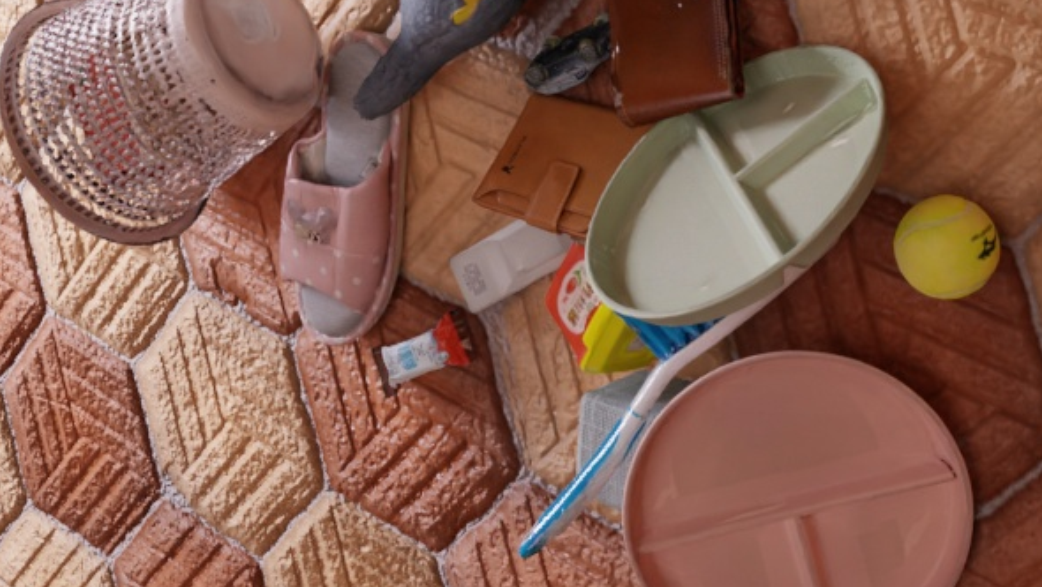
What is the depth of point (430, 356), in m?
1.316
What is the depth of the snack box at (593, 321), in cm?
117.8
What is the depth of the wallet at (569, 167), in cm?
117.9
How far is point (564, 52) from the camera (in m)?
1.177
